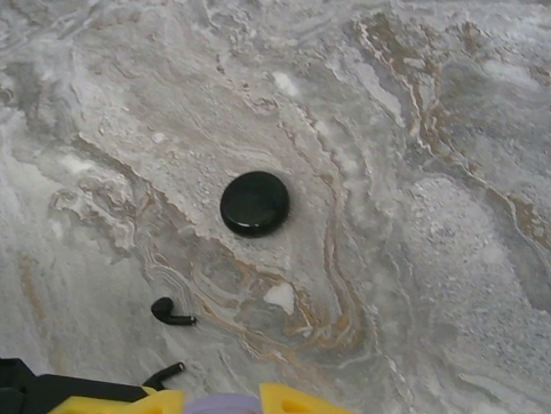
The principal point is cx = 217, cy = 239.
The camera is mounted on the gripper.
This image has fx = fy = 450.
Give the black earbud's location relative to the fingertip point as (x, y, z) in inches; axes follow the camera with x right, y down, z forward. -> -1.5, 0.4, 8.4
